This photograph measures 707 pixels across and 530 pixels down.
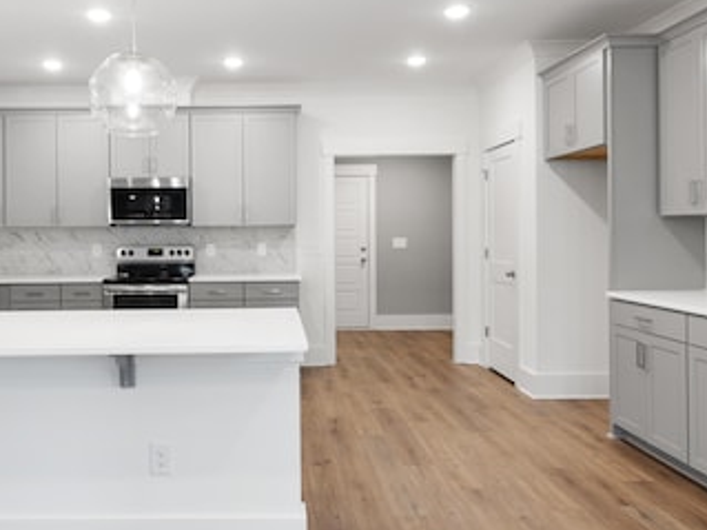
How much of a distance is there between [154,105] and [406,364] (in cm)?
443

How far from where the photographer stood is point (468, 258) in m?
6.51

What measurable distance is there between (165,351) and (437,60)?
13.3 feet

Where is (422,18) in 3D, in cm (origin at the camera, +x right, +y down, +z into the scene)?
(42, -156, 444)

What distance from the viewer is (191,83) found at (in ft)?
19.2

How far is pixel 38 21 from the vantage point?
162 inches

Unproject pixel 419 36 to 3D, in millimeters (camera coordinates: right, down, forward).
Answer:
(440, -1574, 4838)

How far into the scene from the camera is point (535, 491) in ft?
11.4

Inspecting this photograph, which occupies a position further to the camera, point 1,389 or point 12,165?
point 12,165

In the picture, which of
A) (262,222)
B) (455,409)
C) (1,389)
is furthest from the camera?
(262,222)

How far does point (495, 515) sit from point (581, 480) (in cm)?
68

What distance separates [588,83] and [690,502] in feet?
7.99

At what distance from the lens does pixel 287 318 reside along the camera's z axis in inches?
113

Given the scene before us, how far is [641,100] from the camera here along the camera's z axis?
4.26m

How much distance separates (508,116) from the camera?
5701 mm

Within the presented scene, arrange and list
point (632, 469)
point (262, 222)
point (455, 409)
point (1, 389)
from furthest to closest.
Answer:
point (262, 222) → point (455, 409) → point (632, 469) → point (1, 389)

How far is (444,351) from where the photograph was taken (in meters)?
7.38

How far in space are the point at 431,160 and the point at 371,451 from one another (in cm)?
561

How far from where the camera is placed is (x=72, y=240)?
6065 mm

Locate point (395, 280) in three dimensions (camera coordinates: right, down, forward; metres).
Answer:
(0.49, 0.18, 9.01)

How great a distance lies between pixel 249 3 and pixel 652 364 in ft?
9.68

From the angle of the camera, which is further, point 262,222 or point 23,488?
point 262,222

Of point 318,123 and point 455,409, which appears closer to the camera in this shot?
point 455,409
